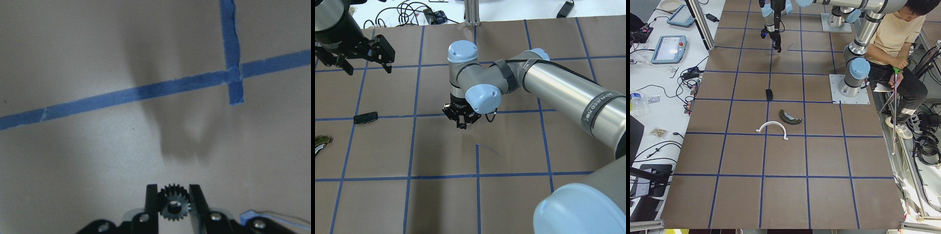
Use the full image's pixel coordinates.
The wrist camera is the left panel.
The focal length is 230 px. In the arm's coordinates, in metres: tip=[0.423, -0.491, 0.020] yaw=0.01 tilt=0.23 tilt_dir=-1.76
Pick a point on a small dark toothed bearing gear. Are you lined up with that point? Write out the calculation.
Small dark toothed bearing gear: at (174, 207)
Where the gripper would land: (172, 198)
Gap right in the image: about 0.002 m
Gap up in the image: about 0.000 m
Image right, in the arm's axes = (cos(yaw), sin(yaw)) = (cos(0.01), sin(0.01)) = (1.000, 0.010)
Image up, in the arm's axes = (-sin(yaw), cos(yaw)) = (-0.010, 1.000)
Move = gap right * image right + gap up * image up = 0.002 * (1.000, 0.010) + 0.000 * (-0.010, 1.000) = (0.002, 0.000) m
New position = tip + move = (0.423, -0.491) + (0.002, 0.000) = (0.425, -0.491) m
Distance to move = sqrt(0.002^2 + 0.000^2) = 0.002 m
Lined up (within 0.02 m)? 0.002 < 0.02, so yes
